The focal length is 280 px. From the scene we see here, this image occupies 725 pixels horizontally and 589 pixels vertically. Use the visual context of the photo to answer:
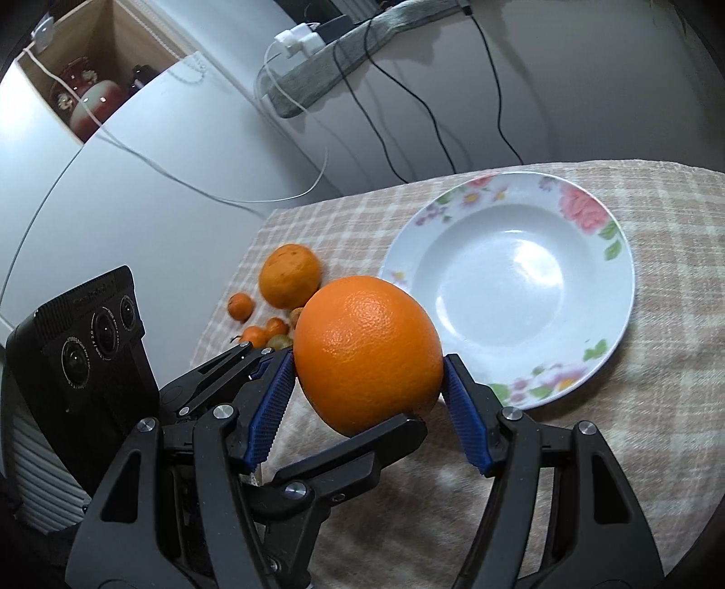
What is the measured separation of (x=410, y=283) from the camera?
0.208 m

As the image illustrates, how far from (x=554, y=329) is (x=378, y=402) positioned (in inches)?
4.69

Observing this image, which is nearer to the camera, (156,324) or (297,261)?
(297,261)

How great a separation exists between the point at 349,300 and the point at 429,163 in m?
0.466

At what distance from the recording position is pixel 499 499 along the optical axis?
1.63 inches

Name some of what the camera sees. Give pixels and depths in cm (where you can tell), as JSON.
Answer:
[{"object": "white cabinet", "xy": [113, 204]}, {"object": "white flowered plate", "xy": [521, 272], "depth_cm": 17.4}, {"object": "big orange", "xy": [368, 354], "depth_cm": 9.6}]

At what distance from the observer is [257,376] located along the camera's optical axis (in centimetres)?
14.1

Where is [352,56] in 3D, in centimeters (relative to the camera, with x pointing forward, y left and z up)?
(32.6, 1.9, 35.9)

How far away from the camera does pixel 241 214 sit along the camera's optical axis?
49.1 centimetres

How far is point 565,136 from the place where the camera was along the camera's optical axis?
0.302 m

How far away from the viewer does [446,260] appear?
213mm

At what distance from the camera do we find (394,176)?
55.5cm

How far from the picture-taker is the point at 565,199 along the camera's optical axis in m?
0.154

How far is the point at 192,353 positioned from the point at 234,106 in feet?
1.618

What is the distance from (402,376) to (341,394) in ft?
0.075

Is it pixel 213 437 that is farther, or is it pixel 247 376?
pixel 247 376

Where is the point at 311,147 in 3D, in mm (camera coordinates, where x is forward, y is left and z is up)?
(557, 117, 307)

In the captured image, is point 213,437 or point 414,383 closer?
point 213,437
